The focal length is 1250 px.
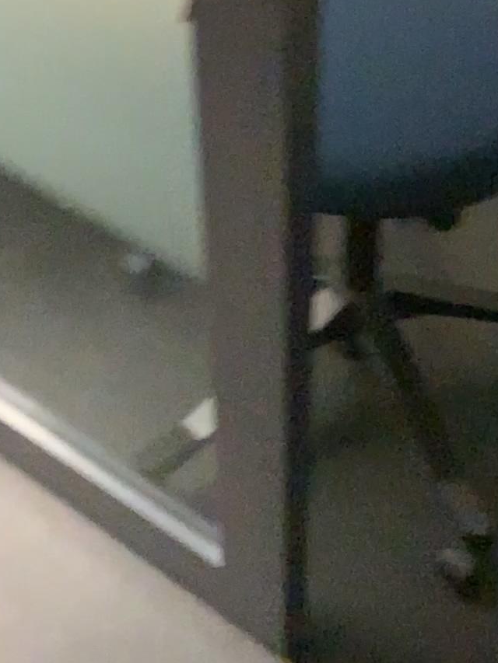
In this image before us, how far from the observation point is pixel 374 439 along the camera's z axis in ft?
5.31

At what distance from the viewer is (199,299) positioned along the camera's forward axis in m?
1.11

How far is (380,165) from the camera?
118 centimetres

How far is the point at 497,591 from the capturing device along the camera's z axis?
4.74ft

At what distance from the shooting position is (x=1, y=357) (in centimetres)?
170

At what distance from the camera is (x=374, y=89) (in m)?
1.25

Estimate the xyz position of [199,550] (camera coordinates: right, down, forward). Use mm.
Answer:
(-55, 246, 1443)

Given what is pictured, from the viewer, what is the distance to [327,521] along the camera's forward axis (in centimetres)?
153

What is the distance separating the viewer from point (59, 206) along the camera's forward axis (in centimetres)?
184

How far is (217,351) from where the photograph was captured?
3.65 feet
